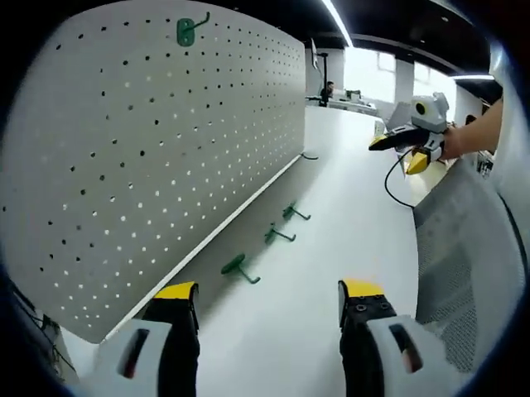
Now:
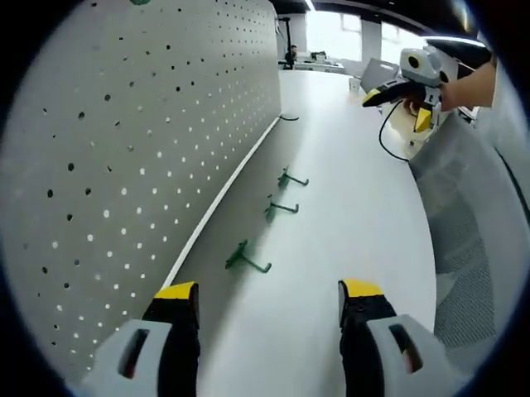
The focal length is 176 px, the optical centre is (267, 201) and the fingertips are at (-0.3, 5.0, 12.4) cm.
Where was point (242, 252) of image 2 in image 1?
[239, 264]
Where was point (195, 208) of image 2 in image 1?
[198, 231]
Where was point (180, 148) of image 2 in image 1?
[192, 179]
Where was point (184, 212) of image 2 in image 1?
[187, 232]
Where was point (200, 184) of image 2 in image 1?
[206, 212]
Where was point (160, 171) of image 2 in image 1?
[171, 195]
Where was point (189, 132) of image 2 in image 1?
[203, 166]
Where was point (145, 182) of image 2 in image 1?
[160, 201]
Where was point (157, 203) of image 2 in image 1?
[165, 220]
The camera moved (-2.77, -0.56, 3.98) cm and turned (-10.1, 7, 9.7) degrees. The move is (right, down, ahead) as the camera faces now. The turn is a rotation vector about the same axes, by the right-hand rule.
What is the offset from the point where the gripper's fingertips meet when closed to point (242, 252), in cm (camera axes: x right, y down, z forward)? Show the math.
In image 1: (239, 264)
Lens distortion: small
Without the rotation = (239, 264) rotated by (10.1, -7, -9.7) degrees = (227, 237)
Shift in x = 227 - 242 = -15 px
Pixels from centre = 227 - 267 = -40 px
Depth = (focal length * move right - pixels from centre * move ahead) / shift = (176 * (-2.77) - (-40) * 3.98) / (-15) = (-487.52 - (-159.2)) / (-15) = -328.32 / (-15) = 21.9 cm
Right of the camera: about -3.1 cm
Down from the camera: about 6.6 cm
From the fingertips = (right, down, depth) - fingertips = (-3.1, 6.6, 21.9) - (-0.3, 5.0, 12.4) = (-2.8, 1.6, 9.5) cm
Is that point where the fingertips would close? no
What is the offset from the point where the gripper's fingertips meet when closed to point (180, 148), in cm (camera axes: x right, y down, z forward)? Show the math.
In image 1: (192, 179)
Lens distortion: too large to triangulate
Depth by eye: about 17.1 cm
Right of the camera: about -9.5 cm
Down from the camera: about -5.9 cm
From the fingertips = (right, down, depth) - fingertips = (-9.5, -5.9, 17.1) - (-0.3, 5.0, 12.4) = (-9.2, -10.9, 4.7) cm
Is that point where the fingertips would close? no
